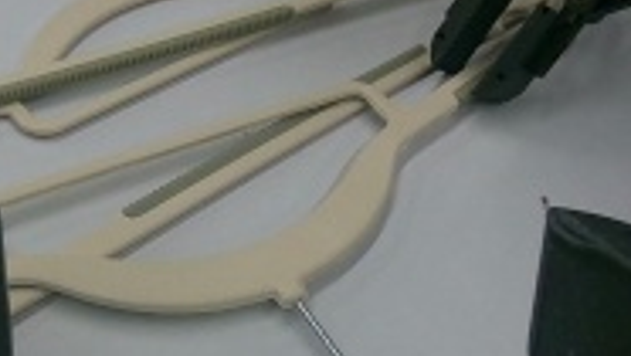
1. Say the depth of the point at column 408, row 283. I need it in inches.
approximately 9.0 inches
2. The point at column 334, row 327 is how far from the point at column 59, row 1? I need it in inches.
approximately 7.6 inches
3. More than 20 inches between the camera and the point at column 59, row 1?
no
